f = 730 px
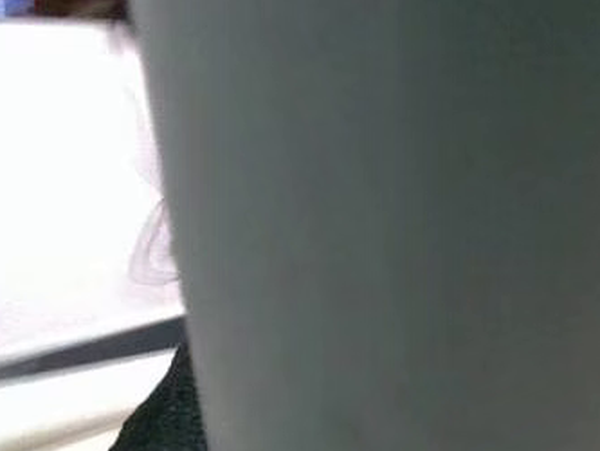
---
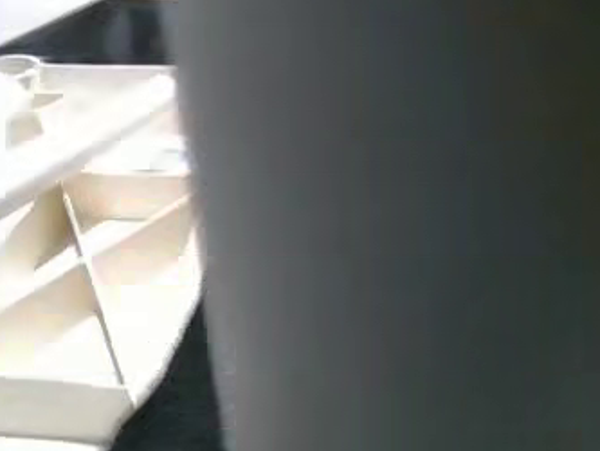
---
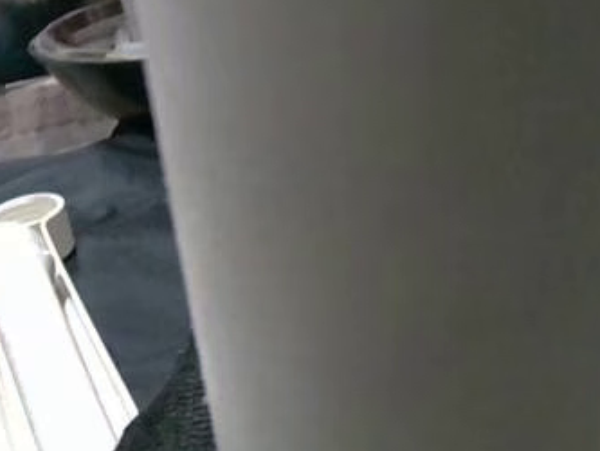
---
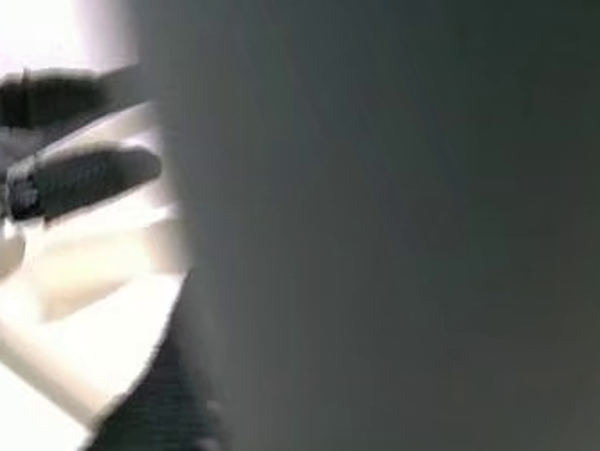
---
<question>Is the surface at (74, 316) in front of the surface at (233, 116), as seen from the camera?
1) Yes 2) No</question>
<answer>2) No</answer>
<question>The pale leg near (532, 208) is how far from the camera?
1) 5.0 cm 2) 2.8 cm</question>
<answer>1) 5.0 cm</answer>
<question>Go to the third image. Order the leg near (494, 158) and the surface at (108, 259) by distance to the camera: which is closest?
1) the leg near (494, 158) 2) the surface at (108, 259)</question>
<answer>1) the leg near (494, 158)</answer>
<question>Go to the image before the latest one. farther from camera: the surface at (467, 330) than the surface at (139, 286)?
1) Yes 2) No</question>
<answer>2) No</answer>
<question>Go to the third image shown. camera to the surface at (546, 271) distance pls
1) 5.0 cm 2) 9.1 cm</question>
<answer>1) 5.0 cm</answer>
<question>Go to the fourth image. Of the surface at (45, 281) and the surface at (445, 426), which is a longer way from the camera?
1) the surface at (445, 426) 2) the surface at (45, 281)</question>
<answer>2) the surface at (45, 281)</answer>
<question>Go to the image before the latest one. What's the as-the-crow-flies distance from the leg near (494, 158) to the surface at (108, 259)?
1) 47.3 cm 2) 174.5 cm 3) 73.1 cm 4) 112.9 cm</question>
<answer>1) 47.3 cm</answer>
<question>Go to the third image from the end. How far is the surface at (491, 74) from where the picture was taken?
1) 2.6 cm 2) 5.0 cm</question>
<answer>2) 5.0 cm</answer>
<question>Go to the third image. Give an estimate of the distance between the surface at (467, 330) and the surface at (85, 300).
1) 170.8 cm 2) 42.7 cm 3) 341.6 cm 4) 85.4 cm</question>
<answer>2) 42.7 cm</answer>
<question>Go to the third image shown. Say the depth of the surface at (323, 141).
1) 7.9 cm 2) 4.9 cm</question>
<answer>2) 4.9 cm</answer>
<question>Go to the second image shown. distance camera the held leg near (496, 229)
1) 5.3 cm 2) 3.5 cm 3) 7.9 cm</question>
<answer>1) 5.3 cm</answer>
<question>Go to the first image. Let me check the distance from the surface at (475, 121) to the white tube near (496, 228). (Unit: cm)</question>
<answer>0.7 cm</answer>
